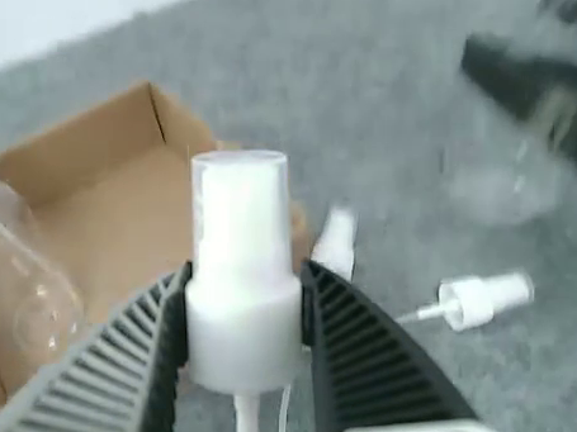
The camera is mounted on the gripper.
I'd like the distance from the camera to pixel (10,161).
Pixel (10,161) sits about 13.9 in away.
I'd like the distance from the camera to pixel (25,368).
Pixel (25,368) sits about 11.9 in away.
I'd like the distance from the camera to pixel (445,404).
Pixel (445,404) sits about 3.4 in away.
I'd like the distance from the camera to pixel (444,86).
Pixel (444,86) sits about 16.5 in away.
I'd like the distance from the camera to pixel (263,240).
Pixel (263,240) sits about 4.7 in away.
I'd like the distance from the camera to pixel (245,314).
Pixel (245,314) sits about 4.6 in away.
